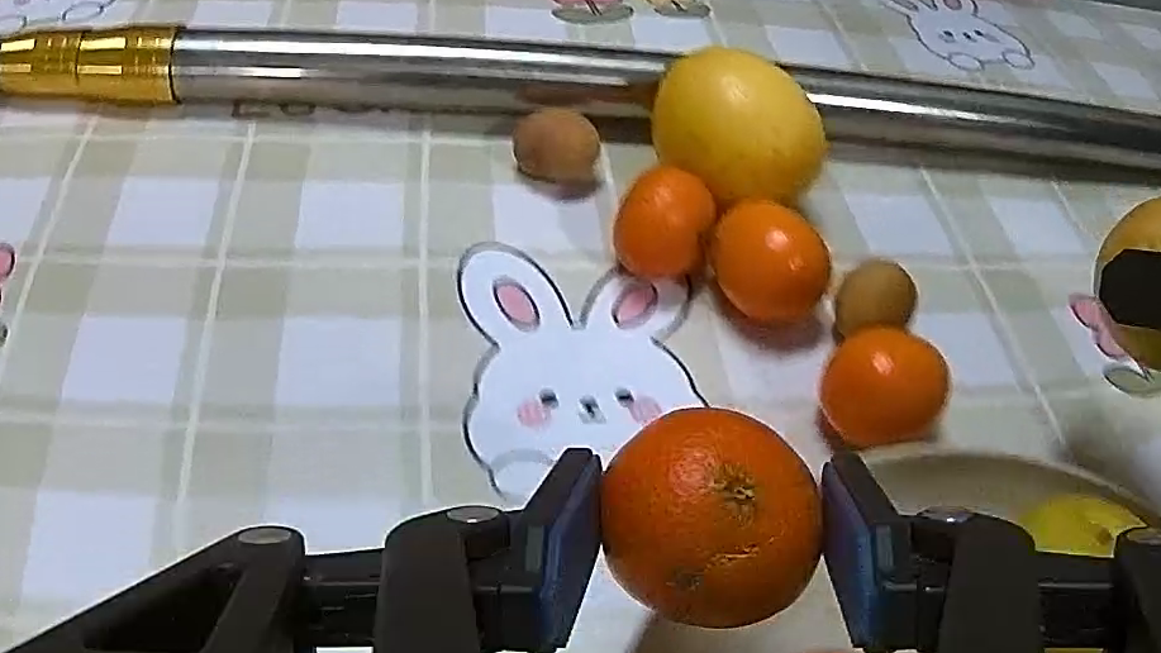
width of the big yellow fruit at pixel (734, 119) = 0.058 m.
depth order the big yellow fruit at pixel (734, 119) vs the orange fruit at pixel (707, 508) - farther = The big yellow fruit.
